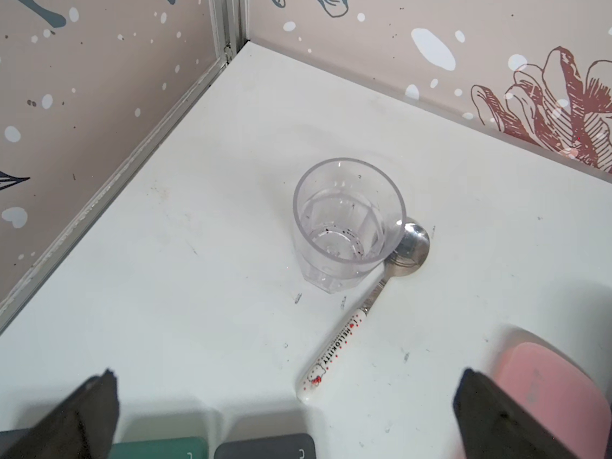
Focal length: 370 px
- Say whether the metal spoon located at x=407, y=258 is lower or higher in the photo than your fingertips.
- The metal spoon located at x=407, y=258 is higher in the photo.
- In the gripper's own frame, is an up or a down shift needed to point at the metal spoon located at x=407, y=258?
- You'd move down.
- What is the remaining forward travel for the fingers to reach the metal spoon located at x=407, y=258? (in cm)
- Roughly 19.9cm ahead of the tips.
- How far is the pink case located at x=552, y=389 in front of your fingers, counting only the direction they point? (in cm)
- About 11.7cm, forward only.
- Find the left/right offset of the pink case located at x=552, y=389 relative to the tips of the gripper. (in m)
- Maybe 0.200m right.
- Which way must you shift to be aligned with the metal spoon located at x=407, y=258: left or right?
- right
